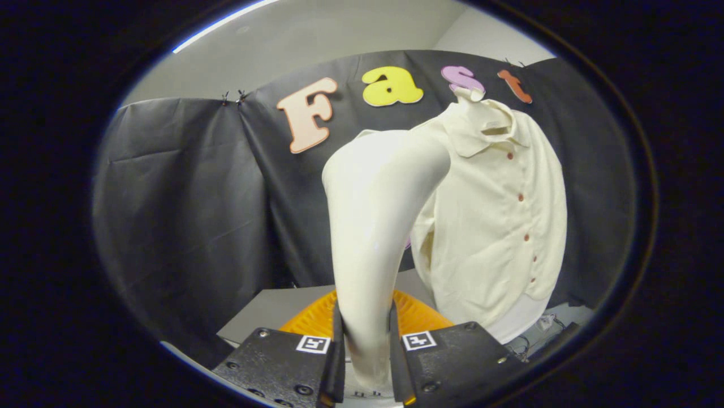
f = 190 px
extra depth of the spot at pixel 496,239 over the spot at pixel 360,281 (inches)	7.4
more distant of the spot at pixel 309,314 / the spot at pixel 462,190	spot at pixel 462,190
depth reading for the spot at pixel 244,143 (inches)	23.1
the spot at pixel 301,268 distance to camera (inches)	26.2
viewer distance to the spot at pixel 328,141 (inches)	23.7
